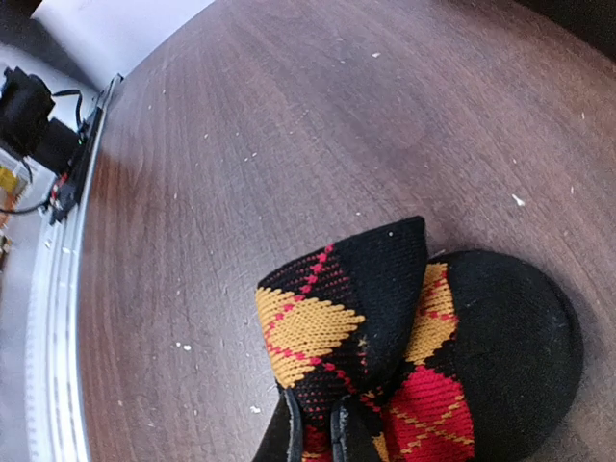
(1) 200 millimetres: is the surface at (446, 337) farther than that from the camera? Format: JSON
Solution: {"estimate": false}
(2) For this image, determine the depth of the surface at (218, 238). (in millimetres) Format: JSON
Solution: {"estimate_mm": 167}
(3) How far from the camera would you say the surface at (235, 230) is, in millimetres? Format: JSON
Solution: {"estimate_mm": 163}
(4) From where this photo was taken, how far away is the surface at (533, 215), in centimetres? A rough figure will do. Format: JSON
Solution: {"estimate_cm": 10}
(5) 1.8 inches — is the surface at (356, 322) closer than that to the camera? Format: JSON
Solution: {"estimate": false}
